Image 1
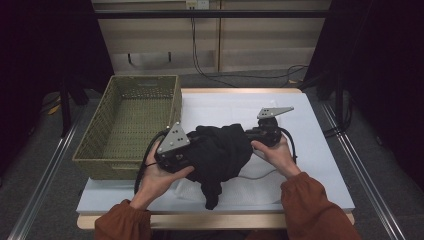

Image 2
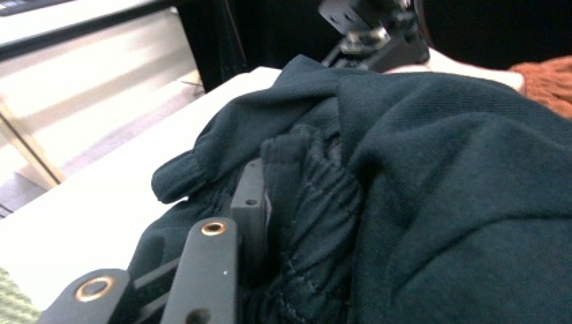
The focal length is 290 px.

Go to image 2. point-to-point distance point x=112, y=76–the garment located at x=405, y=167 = 1714 millimetres
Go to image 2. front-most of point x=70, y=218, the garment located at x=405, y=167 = the garment located at x=405, y=167
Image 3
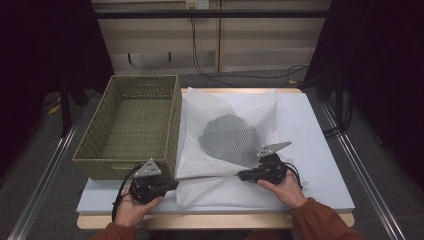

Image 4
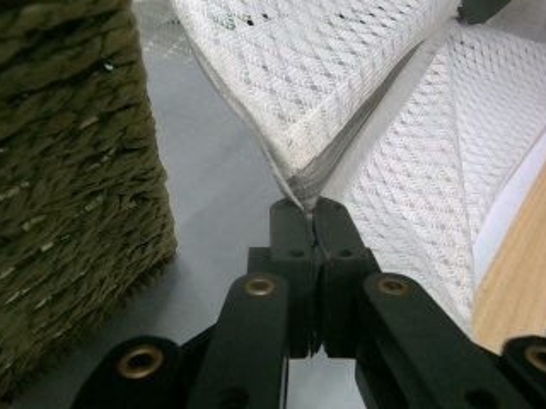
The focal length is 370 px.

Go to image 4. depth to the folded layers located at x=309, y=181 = 135 millimetres
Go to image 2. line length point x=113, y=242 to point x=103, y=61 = 1403 millimetres
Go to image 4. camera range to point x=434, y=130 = 195 millimetres
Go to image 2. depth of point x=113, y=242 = 328 millimetres
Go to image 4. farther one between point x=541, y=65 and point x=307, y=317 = point x=541, y=65
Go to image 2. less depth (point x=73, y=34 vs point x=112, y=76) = point x=73, y=34
